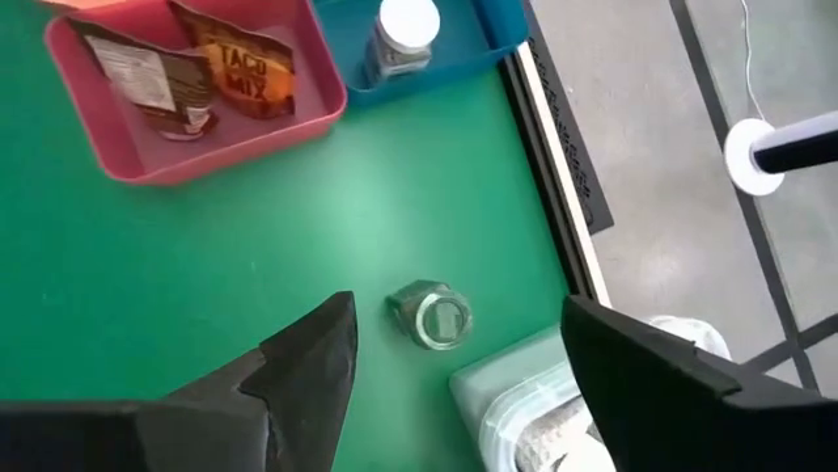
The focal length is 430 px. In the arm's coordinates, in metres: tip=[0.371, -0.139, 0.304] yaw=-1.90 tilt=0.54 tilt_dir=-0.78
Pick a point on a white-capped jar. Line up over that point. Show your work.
White-capped jar: pixel (406, 30)
Where the gripper would land: (356, 298)
Gap right in the picture ~ 0.021 m
Gap up in the picture ~ 0.197 m
Picture right, in the arm's axes = (cos(yaw), sin(yaw)) = (cos(-1.90), sin(-1.90)) = (-0.323, -0.946)
Picture up, in the arm's axes = (-sin(yaw), cos(yaw)) = (0.946, -0.323)
Move = gap right * picture right + gap up * picture up = 0.021 * (-0.323, -0.946) + 0.197 * (0.946, -0.323) = (0.180, -0.083) m
Target = tip + move = (0.371, -0.139) + (0.180, -0.083) = (0.551, -0.222) m
Distance to move = sqrt(0.180**2 + (-0.083)**2) = 0.198 m
Lined up to begin with (within 0.02 m)? 0.198 >= 0.02, so no
